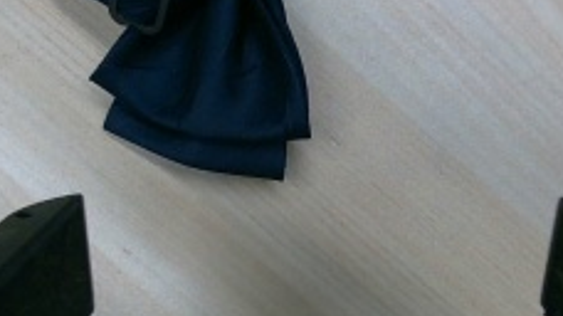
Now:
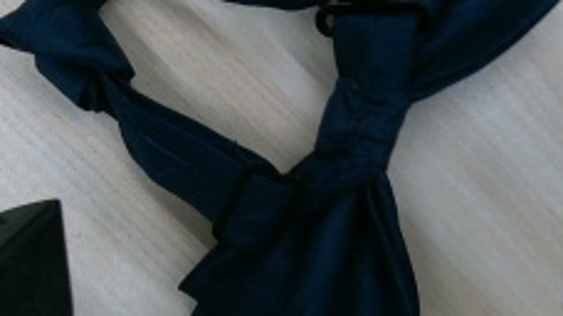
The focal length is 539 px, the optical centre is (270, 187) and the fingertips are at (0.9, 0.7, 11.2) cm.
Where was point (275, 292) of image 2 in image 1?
[176, 79]
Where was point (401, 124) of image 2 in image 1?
out of view
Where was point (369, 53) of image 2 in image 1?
out of view
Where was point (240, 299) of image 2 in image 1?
[147, 88]
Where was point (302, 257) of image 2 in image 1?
[198, 46]
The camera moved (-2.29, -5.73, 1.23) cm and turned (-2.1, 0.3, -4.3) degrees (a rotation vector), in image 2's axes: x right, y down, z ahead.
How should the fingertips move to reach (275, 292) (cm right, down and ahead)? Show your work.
In image 1: (176, 79)
Lens distortion: small
Without the rotation = (176, 79) rotated by (2.1, -0.3, 4.3) degrees = (181, 51)
Parallax in y = 51 - 292 = -241 px
Pixels from centre = 51 - 187 = -136 px
Depth = (focal length * move down - pixels from centre * move ahead) / parallax = (539 * (-5.73) - (-136) * 1.23) / (-241) = (-3088.47 - (-167.28)) / (-241) = -2921.19 / (-241) = 12.1 cm
Right of the camera = (x - centre x) * depth / focal length = (275 - 270) * 12.1 / 539 = 0.1 cm
Down from the camera = (y - centre y) * depth / focal length = (292 - 187) * 12.1 / 539 = 2.4 cm
From the fingertips = (right, down, depth) - fingertips = (0.1, 2.4, 12.1) - (0.9, 0.7, 11.2) = (-0.8, 1.7, 0.9) cm
Would the fingertips close on that exact spot? no
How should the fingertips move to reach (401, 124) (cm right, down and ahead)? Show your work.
In image 1: out of view, so can't triangulate
Estimated depth ~ 12.0 cm
Right of the camera = (x - centre x) * depth / focal length = (401 - 270) * 12.0 / 539 = 2.9 cm
Down from the camera = (y - centre y) * depth / focal length = (124 - 187) * 12.0 / 539 = -1.4 cm
From the fingertips = (right, down, depth) - fingertips = (2.9, -1.4, 12.0) - (0.9, 0.7, 11.2) = (2.0, -2.1, 0.8) cm
Would the fingertips close on that exact spot? maybe
